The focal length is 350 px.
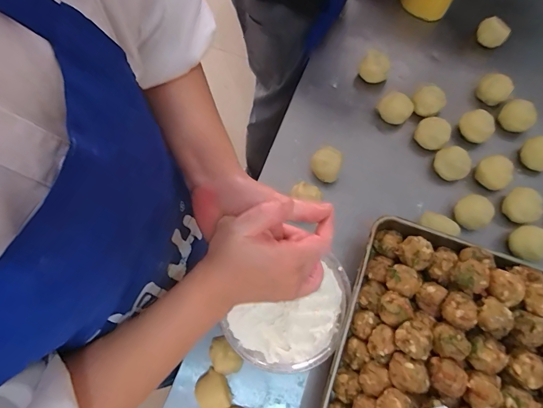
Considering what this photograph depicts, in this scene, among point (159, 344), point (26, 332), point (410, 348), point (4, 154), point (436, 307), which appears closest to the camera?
point (4, 154)

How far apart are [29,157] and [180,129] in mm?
175

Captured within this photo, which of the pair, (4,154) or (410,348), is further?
(410,348)

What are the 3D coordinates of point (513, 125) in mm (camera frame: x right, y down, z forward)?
(430, -140, 630)

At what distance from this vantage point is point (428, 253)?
48.8 centimetres

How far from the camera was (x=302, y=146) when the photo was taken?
0.735 m

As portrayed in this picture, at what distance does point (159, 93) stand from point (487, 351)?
47.6 cm

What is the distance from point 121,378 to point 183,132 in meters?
0.226

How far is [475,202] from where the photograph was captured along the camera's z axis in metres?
0.574

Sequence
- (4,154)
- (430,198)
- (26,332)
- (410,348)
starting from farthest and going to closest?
(430,198), (410,348), (26,332), (4,154)

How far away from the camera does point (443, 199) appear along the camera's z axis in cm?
64.6

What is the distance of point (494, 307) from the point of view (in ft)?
1.457

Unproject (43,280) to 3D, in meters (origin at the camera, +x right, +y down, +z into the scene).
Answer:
(-0.117, 0.039, 0.178)

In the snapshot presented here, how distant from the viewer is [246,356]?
48.6cm

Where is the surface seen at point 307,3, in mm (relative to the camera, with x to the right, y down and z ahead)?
(66, -369, 644)

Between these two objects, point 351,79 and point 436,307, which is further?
point 351,79

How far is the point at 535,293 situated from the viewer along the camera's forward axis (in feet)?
1.493

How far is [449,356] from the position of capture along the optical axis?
43.4 centimetres

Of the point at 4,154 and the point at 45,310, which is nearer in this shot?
the point at 4,154

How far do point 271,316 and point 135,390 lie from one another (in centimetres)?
24.8

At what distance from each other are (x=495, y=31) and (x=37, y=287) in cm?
83.0

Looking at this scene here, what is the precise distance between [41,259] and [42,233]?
1.4cm

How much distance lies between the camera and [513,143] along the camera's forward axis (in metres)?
0.641
